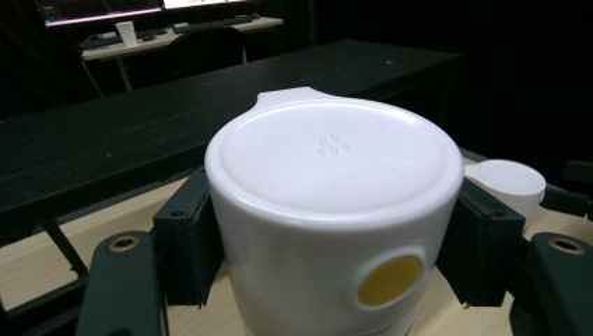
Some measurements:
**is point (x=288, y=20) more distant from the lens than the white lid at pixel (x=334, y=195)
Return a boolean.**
true

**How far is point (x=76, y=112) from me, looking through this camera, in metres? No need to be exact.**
About 0.30 m.

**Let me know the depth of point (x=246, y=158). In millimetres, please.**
Roughly 70 mm.

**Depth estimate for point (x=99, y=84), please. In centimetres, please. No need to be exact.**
Maybe 180 cm.

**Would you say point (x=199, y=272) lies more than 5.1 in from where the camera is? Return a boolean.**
false

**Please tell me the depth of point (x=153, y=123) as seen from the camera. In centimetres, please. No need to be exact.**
Approximately 26 cm.

